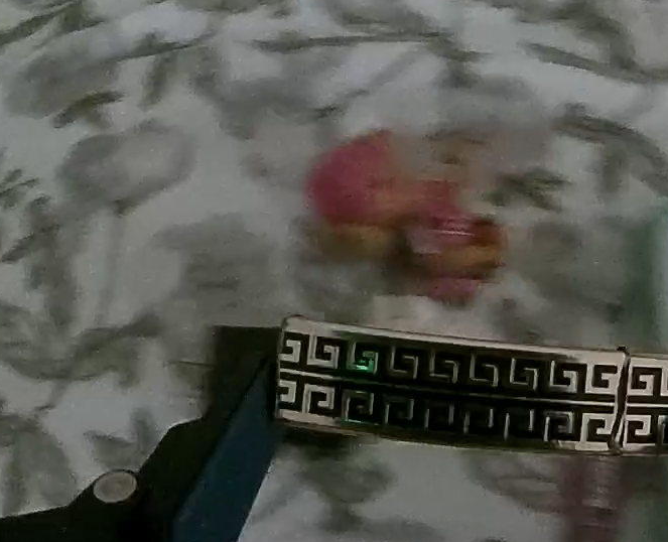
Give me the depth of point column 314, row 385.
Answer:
109 mm
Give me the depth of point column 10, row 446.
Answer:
232 mm
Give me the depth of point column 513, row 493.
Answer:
213 mm
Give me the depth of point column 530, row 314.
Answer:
235 mm
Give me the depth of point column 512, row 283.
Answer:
240 mm
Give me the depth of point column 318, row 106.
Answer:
273 mm
